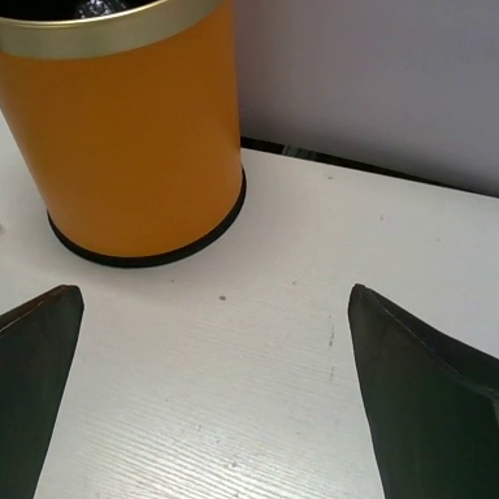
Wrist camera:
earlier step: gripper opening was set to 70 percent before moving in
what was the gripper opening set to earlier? 70 percent
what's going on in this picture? an orange bin with a gold-coloured rim and a black base sits on a scuffed white surface near a pale wall, with two dark gripper fingers reaching in from the sides.
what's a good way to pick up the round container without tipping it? grip it gently by the rim and lift it straight up, keeping it upright so nothing inside spills.
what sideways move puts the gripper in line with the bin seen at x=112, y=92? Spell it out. nine centimetres to the left
